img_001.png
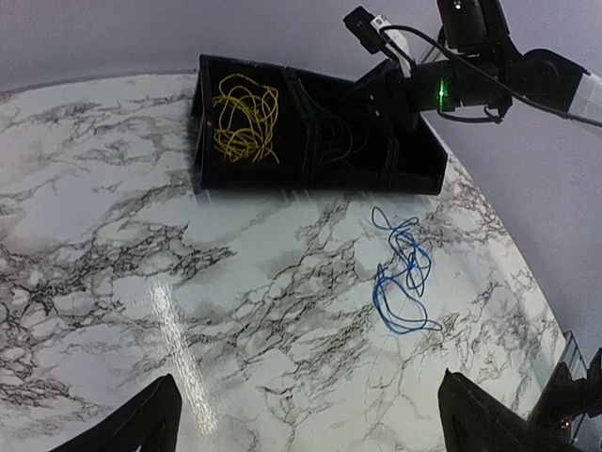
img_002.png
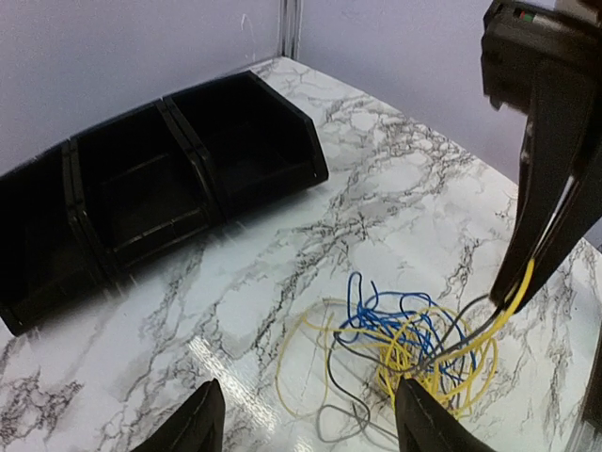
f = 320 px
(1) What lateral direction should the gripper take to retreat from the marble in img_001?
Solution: Right.
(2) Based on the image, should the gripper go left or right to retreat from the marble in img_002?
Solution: Left.
